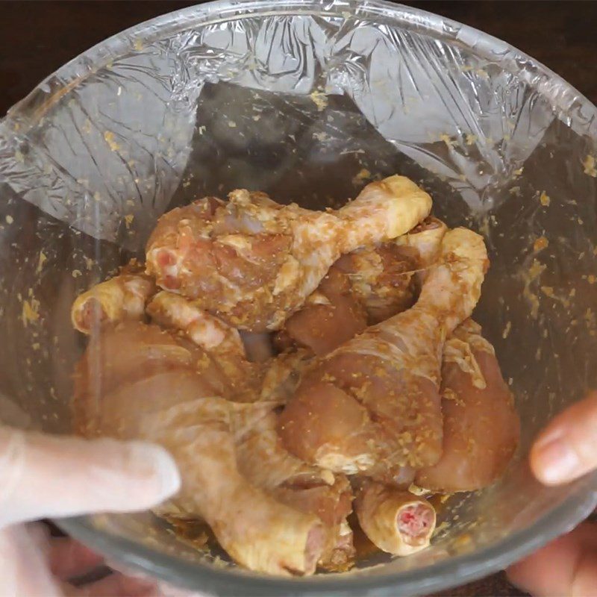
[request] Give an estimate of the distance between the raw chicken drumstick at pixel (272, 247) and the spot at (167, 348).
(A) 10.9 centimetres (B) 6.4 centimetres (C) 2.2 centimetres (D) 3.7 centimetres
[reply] B
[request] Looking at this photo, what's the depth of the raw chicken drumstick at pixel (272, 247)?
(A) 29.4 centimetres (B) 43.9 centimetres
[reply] B
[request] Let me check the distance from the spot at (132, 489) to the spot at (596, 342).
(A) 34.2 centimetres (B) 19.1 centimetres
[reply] B
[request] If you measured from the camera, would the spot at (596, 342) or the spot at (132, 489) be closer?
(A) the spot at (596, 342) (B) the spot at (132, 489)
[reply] B
